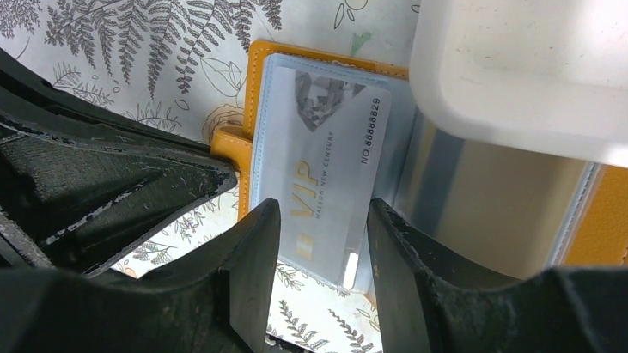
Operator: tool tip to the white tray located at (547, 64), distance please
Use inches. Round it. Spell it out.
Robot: four inches
